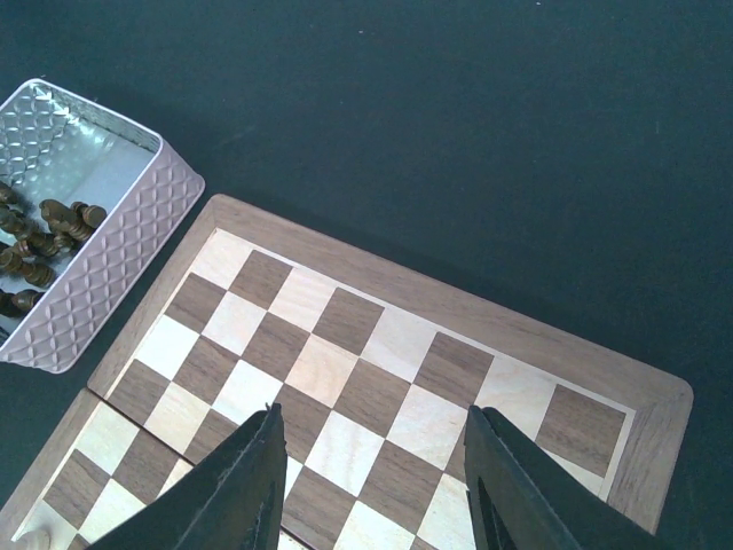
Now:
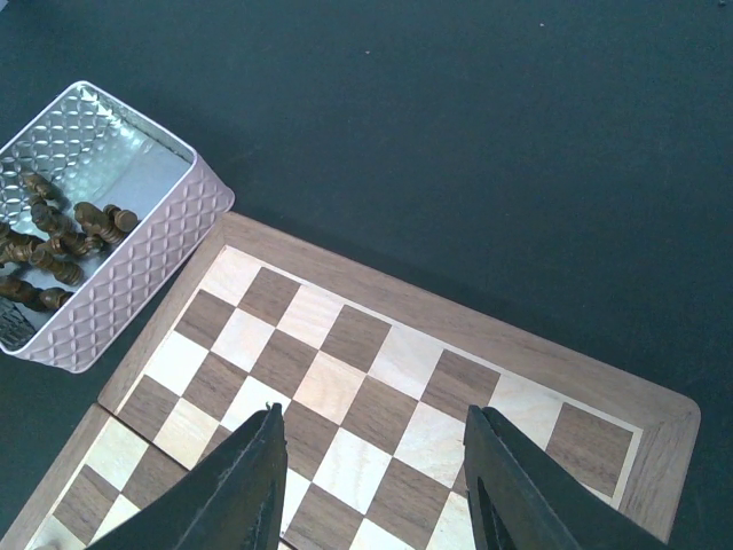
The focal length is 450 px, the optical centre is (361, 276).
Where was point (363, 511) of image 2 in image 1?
[356, 493]
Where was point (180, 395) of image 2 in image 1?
[170, 379]
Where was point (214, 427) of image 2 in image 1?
[206, 411]
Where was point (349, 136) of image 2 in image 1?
[342, 117]
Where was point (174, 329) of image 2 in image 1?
[164, 313]
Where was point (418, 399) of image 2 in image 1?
[411, 381]
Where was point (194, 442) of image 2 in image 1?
[185, 426]
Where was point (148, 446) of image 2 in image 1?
[138, 430]
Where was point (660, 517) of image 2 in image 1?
[651, 496]
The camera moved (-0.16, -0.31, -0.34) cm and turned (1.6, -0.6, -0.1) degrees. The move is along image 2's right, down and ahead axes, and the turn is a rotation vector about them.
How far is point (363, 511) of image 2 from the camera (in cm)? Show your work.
Same point in image 1: (356, 493)
Lens distortion: small
With the camera's turn undone = (356, 493) rotated by (-1.6, 0.6, 0.1) degrees = (360, 509)
Disparity in x = 360 - 363 = -3 px, too small to triangulate
Estimated depth ≈ 20.9 cm
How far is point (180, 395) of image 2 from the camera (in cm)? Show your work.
Same point in image 1: (170, 379)
Lens distortion: small
With the camera's turn undone = (170, 379) rotated by (-1.6, 0.6, 0.1) degrees = (174, 391)
Disparity in x = 174 - 180 = -6 px, too small to triangulate
Estimated depth ≈ 25.5 cm
